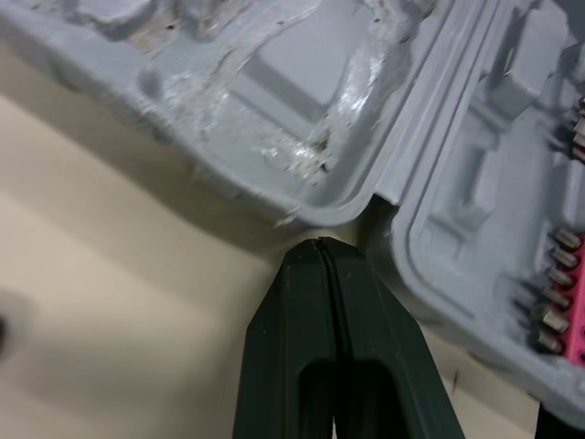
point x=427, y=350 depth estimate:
2.4 in
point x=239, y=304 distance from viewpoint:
3.8 in
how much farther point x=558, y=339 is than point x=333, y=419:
1.8 in
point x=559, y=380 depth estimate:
3.8 in
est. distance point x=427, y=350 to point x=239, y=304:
2.0 in
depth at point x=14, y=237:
3.4 in
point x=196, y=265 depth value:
3.8 in
